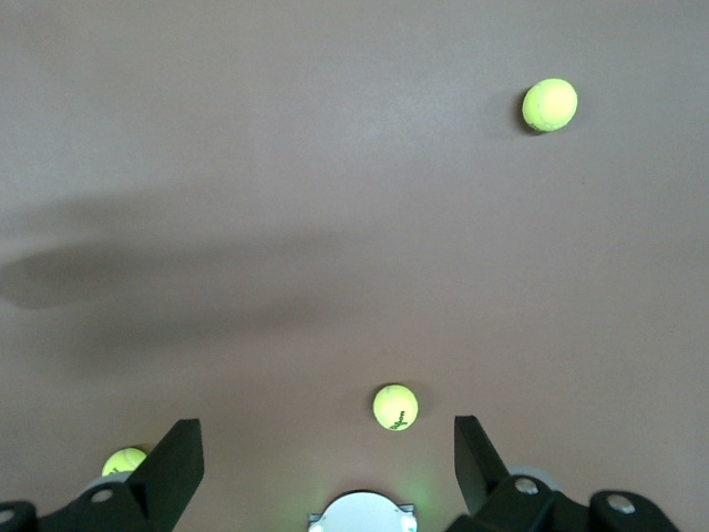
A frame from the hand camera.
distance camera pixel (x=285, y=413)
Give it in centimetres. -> Approximately 71 centimetres.
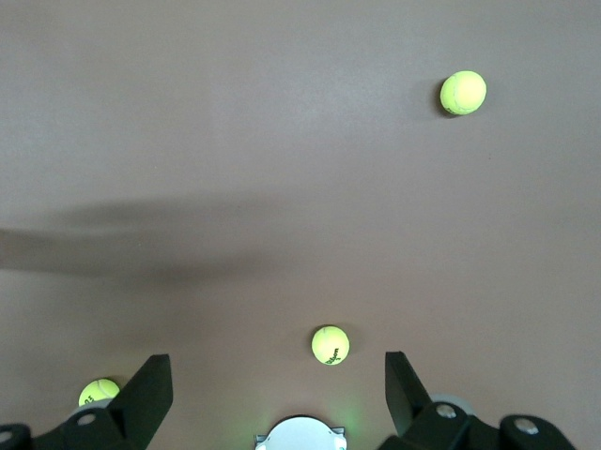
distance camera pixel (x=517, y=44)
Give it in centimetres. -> Approximately 59 centimetres.
